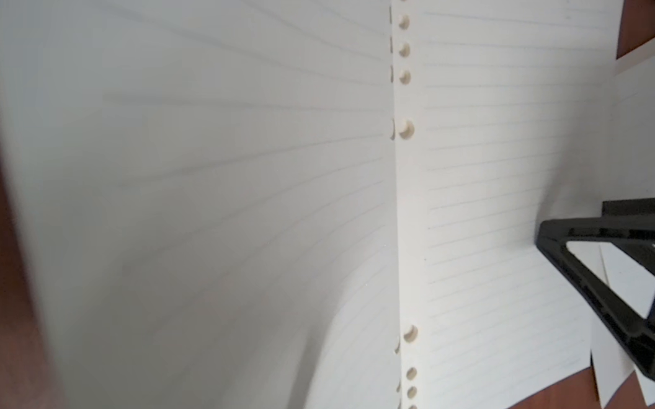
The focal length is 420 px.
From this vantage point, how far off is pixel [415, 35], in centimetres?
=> approximately 17.1 cm
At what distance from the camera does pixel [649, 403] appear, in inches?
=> approximately 12.3 in
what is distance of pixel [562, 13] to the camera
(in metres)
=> approximately 0.207 m
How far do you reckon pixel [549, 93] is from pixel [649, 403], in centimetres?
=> approximately 27.2 cm
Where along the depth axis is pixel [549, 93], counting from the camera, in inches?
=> approximately 8.2 in
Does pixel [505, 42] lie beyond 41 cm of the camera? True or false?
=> false
